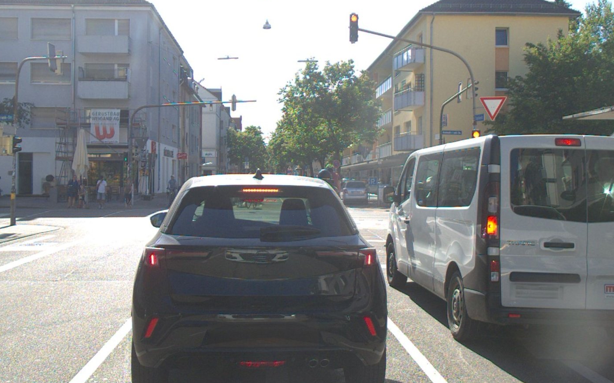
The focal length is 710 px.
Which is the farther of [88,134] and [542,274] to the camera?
[88,134]

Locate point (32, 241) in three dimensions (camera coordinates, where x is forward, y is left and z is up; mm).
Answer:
(17417, 6836, -1186)

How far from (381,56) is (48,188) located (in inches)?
1320

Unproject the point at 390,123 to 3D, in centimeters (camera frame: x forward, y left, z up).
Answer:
(6418, -751, 584)

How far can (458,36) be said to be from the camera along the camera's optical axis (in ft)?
156

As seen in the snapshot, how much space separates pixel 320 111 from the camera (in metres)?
53.5

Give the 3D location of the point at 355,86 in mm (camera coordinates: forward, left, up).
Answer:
(56217, -3874, 7949)

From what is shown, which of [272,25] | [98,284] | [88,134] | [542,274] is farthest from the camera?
[88,134]

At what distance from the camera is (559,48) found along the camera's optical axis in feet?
157

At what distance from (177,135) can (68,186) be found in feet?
63.3

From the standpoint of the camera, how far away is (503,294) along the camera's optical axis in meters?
6.26

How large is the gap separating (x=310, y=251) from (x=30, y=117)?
149 ft

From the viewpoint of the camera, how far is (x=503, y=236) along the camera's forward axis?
6283mm

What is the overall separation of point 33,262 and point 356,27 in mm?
12930

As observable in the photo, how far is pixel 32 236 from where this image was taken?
18.9 m

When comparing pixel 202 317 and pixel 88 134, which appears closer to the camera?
pixel 202 317

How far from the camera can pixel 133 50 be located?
151ft

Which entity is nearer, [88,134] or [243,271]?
[243,271]

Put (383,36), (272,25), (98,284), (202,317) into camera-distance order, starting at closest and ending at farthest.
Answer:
(202,317), (98,284), (383,36), (272,25)

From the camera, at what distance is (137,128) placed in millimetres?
45746

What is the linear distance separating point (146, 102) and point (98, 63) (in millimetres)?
3999

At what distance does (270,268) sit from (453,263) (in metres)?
3.35

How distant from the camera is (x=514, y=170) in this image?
250 inches
